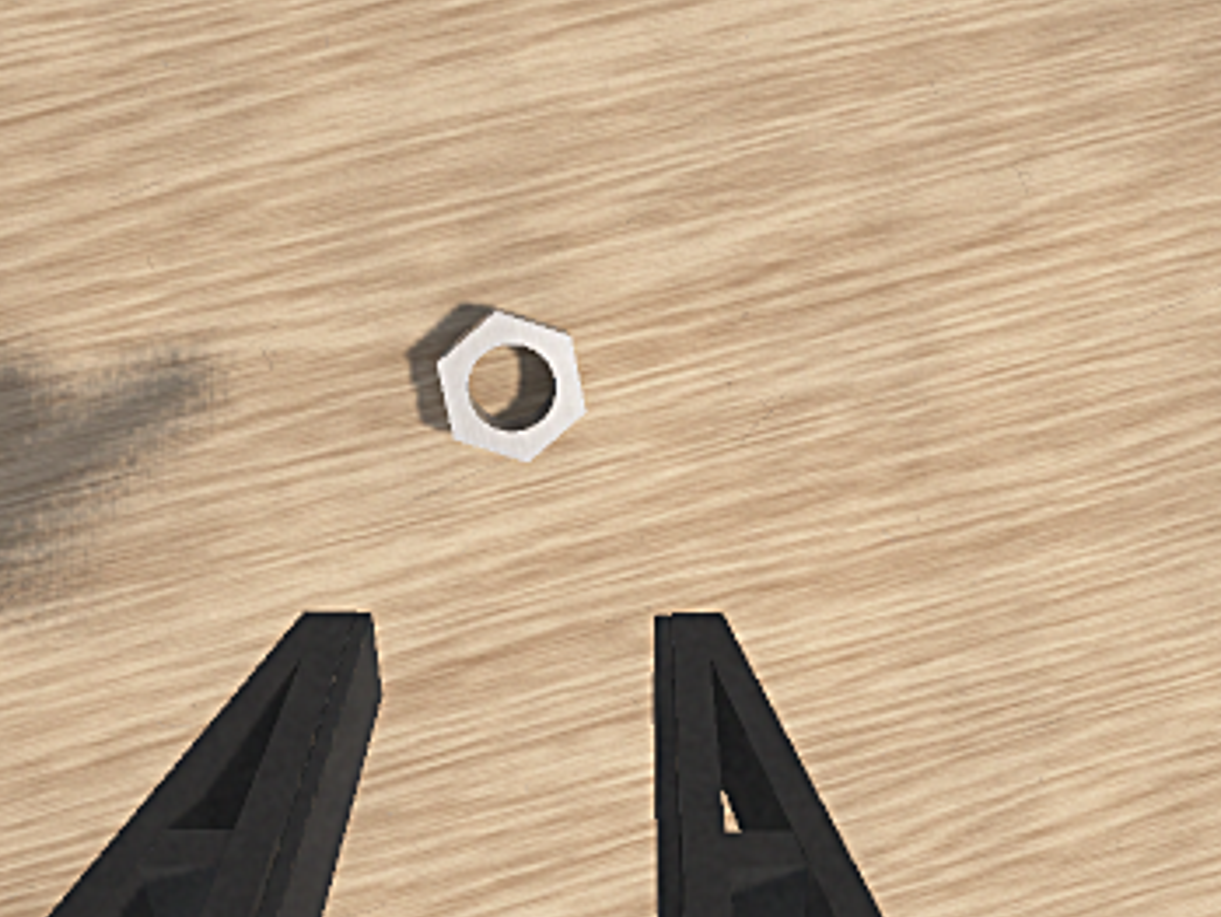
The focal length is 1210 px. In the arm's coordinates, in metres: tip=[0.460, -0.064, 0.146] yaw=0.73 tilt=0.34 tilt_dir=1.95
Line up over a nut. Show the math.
Nut: pixel (523, 428)
Spot straight below the gripper: (496, 403)
Offset right in the picture ≈ 0.005 m
Offset up in the picture ≈ -0.003 m
Picture right, in the arm's axes = (cos(yaw), sin(yaw)) = (cos(0.73), sin(0.73)) = (0.745, 0.667)
Picture up, in the arm's axes = (-sin(yaw), cos(yaw)) = (-0.667, 0.745)
Move = offset right · picture right + offset up · picture up = 0.005 · (0.745, 0.667) + (-0.003) · (-0.667, 0.745) = (0.006, 0.001) m
New position = tip + move = (0.460, -0.064) + (0.006, 0.001) = (0.466, -0.063) m
Distance to move = √(0.006² + 0.001²) = 0.006 m
Lined up before the move (within 0.02 m)? 0.006 < 0.02, so yes
